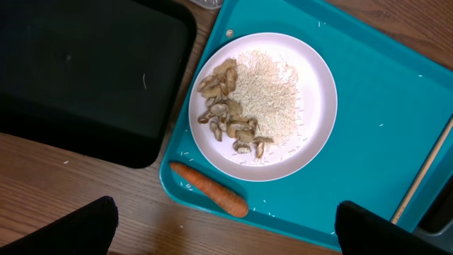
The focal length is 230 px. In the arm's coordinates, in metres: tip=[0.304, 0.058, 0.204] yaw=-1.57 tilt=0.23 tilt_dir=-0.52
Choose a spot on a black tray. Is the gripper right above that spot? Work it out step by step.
Black tray: pixel (82, 46)
Where the gripper would land: (207, 114)
Gap right in the image: about -0.142 m
Gap up in the image: about 0.080 m
Image right, in the arm's axes = (cos(yaw), sin(yaw)) = (cos(-1.57), sin(-1.57)) = (0.001, -1.000)
Image up, in the arm's axes = (-sin(yaw), cos(yaw)) = (1.000, 0.001)
Move = gap right * image right + gap up * image up = -0.142 * (0.001, -1.000) + 0.080 * (1.000, 0.001) = (0.080, 0.142) m
Target = tip + move = (0.304, 0.058) + (0.080, 0.142) = (0.384, 0.200) m
Distance to move = sqrt(0.080^2 + 0.142^2) = 0.163 m
Lined up (within 0.02 m)? 0.163 >= 0.02, so no
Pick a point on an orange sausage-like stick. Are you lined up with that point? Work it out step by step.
Orange sausage-like stick: pixel (231, 202)
Where the gripper would land: (207, 114)
Gap right in the image: about 0.030 m
Gap up in the image: about -0.117 m
Image right, in the arm's axes = (cos(yaw), sin(yaw)) = (cos(-1.57), sin(-1.57)) = (0.001, -1.000)
Image up, in the arm's axes = (-sin(yaw), cos(yaw)) = (1.000, 0.001)
Move = gap right * image right + gap up * image up = 0.030 * (0.001, -1.000) + (-0.117) * (1.000, 0.001) = (-0.117, -0.030) m
Target = tip + move = (0.304, 0.058) + (-0.117, -0.030) = (0.187, 0.028) m
Distance to move = sqrt((-0.117)^2 + (-0.030)^2) = 0.121 m
Lined up (within 0.02 m)? 0.121 >= 0.02, so no
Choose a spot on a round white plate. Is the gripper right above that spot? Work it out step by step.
Round white plate: pixel (287, 158)
Where the gripper would land: (207, 114)
Gap right in the image: about 0.110 m
Gap up in the image: about -0.063 m
Image right, in the arm's axes = (cos(yaw), sin(yaw)) = (cos(-1.57), sin(-1.57)) = (0.001, -1.000)
Image up, in the arm's axes = (-sin(yaw), cos(yaw)) = (1.000, 0.001)
Move = gap right * image right + gap up * image up = 0.110 * (0.001, -1.000) + (-0.063) * (1.000, 0.001) = (-0.063, -0.110) m
Target = tip + move = (0.304, 0.058) + (-0.063, -0.110) = (0.241, -0.052) m
Distance to move = sqrt((-0.063)^2 + (-0.110)^2) = 0.127 m
Lined up (within 0.02 m)? 0.127 >= 0.02, so no
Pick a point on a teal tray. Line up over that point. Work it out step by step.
Teal tray: pixel (395, 86)
Where the gripper would land: (207, 114)
Gap right in the image: about 0.258 m
Gap up in the image: about 0.037 m
Image right, in the arm's axes = (cos(yaw), sin(yaw)) = (cos(-1.57), sin(-1.57)) = (0.001, -1.000)
Image up, in the arm's axes = (-sin(yaw), cos(yaw)) = (1.000, 0.001)
Move = gap right * image right + gap up * image up = 0.258 * (0.001, -1.000) + 0.037 * (1.000, 0.001) = (0.037, -0.258) m
Target = tip + move = (0.304, 0.058) + (0.037, -0.258) = (0.341, -0.200) m
Distance to move = sqrt(0.037^2 + (-0.258)^2) = 0.261 m
Lined up before the move (within 0.02 m)? 0.261 >= 0.02, so no
